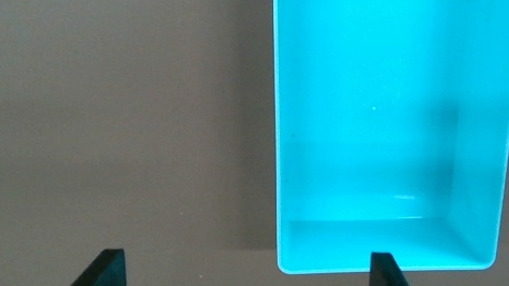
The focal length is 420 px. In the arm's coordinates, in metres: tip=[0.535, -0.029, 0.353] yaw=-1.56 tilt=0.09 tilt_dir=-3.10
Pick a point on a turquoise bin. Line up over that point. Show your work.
Turquoise bin: at (482, 119)
Where the gripper would land: (266, 101)
Offset right in the picture ~ 0.241 m
Offset up in the picture ~ -0.015 m
Picture right, in the arm's axes = (cos(yaw), sin(yaw)) = (cos(-1.56), sin(-1.56)) = (0.011, -1.000)
Picture up, in the arm's axes = (-sin(yaw), cos(yaw)) = (1.000, 0.011)
Move = offset right * picture right + offset up * picture up = 0.241 * (0.011, -1.000) + (-0.015) * (1.000, 0.011) = (-0.012, -0.241) m
Goal = tip + move = (0.535, -0.029) + (-0.012, -0.241) = (0.523, -0.270) m
Distance to move = sqrt((-0.012)**2 + (-0.241)**2) = 0.241 m
Already lined up (within 0.02 m)? 0.241 >= 0.02, so no
